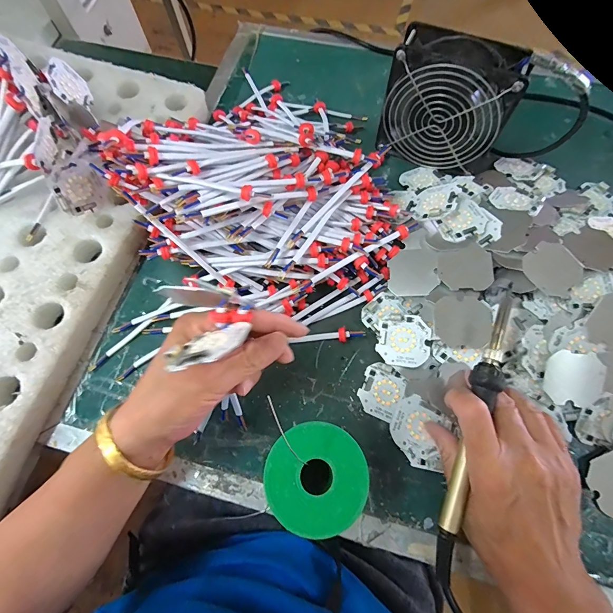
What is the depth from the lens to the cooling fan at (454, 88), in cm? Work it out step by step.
Edge pixels: (466, 33), (434, 168)
True size parallel to the image plane ≈ 14.4 cm
Size in pixels = √((466 - 434)² + (168 - 33)²) = 139 px
Focal length ≈ 340 px
Depth = focal length · true size / size in pixels = 340 · 14.4 / 139 = 35.2 cm
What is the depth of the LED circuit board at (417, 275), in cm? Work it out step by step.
Edge pixels: (388, 281), (440, 281)
True size parallel to the image plane ≈ 5.0 cm
Size in pixels = 440 - 388 = 52 px
Depth = focal length · true size / size in pixels = 340 · 5.0 / 52 = 32.7 cm
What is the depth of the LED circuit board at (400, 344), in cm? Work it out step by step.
Edge pixels: (374, 347), (431, 347)
True size parallel to the image plane ≈ 5.1 cm
Size in pixels = 431 - 374 = 57 px
Depth = focal length · true size / size in pixels = 340 · 5.1 / 57 = 30.4 cm
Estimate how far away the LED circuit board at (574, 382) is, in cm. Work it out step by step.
Edge pixels: (543, 379), (605, 379)
True size parallel to the image plane ≈ 5.3 cm
Size in pixels = 605 - 543 = 62 px
Depth = focal length · true size / size in pixels = 340 · 5.3 / 62 = 29.1 cm
